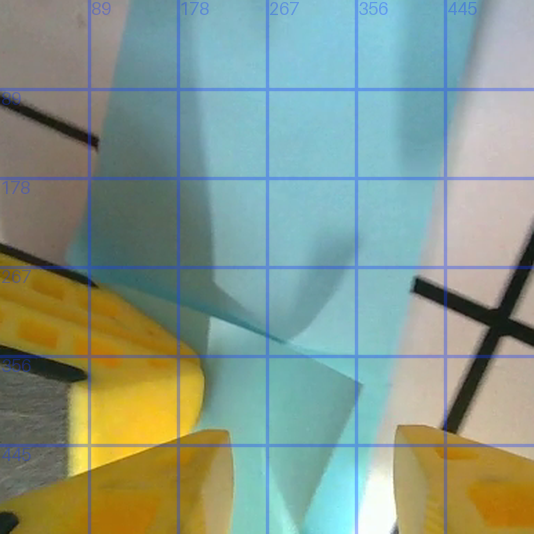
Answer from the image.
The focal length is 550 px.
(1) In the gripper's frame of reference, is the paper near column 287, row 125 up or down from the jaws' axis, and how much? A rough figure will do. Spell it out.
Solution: Up by four centimetres.
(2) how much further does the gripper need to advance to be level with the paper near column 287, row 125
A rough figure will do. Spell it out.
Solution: Seven centimetres.
